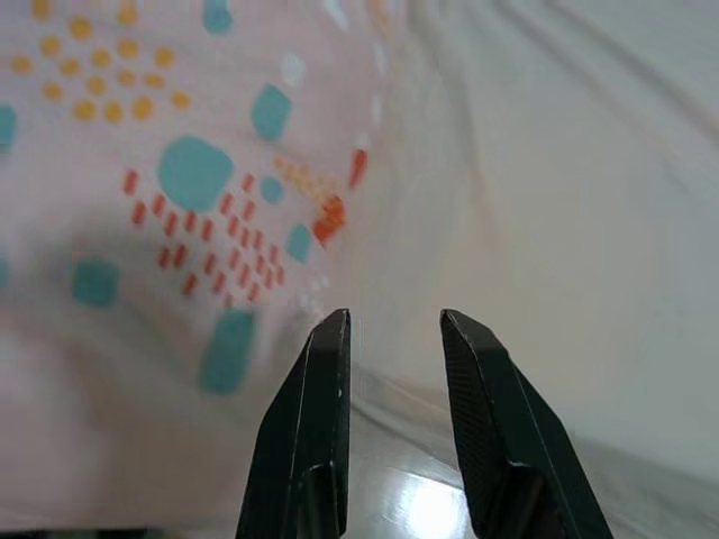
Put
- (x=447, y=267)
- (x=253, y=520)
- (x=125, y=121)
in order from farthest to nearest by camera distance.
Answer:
(x=447, y=267)
(x=125, y=121)
(x=253, y=520)

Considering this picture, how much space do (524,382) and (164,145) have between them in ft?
0.49

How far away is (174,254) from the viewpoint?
17.0cm

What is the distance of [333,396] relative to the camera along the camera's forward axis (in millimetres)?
79

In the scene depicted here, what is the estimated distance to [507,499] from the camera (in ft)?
0.23

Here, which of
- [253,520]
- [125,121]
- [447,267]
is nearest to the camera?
[253,520]

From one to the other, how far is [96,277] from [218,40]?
0.11m

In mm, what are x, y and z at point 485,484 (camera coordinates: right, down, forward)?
(21, 38, 77)

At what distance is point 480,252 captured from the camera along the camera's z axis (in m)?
0.32

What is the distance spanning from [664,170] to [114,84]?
377 millimetres

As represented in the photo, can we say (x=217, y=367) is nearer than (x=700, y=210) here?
Yes

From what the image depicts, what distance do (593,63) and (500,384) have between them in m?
0.39

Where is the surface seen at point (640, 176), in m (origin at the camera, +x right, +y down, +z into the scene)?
(0.217, -0.067, 0.349)

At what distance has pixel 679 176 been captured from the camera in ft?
1.15

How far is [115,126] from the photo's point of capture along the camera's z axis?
0.16 meters

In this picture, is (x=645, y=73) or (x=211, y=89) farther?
(x=645, y=73)

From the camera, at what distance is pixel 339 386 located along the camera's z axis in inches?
3.22

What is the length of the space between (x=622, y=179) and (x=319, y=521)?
0.36 m

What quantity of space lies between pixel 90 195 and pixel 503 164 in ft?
0.92

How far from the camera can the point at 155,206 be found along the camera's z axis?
0.537 feet

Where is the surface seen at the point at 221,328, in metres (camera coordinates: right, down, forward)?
(-0.058, 0.027, 0.189)

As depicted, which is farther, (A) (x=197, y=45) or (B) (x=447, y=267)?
(B) (x=447, y=267)

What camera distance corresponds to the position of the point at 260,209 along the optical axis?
200mm
